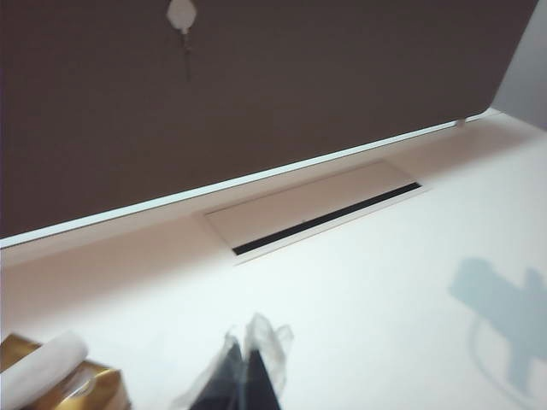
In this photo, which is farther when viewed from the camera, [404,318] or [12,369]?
[404,318]

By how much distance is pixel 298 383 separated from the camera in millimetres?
361

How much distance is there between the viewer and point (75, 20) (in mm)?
352

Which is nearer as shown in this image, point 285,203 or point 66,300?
point 66,300

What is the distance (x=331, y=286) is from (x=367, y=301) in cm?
4.5

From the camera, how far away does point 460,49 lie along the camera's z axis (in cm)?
72.2

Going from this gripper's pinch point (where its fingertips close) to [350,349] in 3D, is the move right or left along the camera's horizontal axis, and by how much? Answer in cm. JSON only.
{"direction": "right", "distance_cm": 8.0}

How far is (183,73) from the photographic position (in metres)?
0.441

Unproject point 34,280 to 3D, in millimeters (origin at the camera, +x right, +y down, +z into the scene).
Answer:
(-265, 81, 420)

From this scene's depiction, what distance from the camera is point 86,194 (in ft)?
1.502

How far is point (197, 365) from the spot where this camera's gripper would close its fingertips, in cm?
29.9

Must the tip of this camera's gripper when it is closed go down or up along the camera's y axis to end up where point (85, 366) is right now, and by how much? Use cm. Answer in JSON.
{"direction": "down", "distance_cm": 8.1}

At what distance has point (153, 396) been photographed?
1.104ft

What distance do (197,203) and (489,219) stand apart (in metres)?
0.452

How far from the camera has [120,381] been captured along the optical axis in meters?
0.293

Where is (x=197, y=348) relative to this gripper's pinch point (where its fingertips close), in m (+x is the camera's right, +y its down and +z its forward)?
(-0.072, 0.100, 0.283)

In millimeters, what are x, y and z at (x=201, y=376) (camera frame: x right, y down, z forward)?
(-72, 155, 355)

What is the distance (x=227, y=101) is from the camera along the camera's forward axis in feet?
1.624

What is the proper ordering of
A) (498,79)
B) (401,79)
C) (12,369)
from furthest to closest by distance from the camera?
(498,79) > (401,79) > (12,369)

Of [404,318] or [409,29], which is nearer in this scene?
[404,318]

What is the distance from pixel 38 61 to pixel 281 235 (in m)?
0.329

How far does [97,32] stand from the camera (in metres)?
0.368

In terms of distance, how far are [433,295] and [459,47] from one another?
19.29 inches

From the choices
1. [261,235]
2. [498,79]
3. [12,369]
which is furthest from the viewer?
[498,79]

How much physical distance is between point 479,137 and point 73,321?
0.851m

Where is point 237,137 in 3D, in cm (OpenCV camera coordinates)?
(-6.1, -9.6, 53.8)

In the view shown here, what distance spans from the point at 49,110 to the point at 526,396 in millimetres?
542
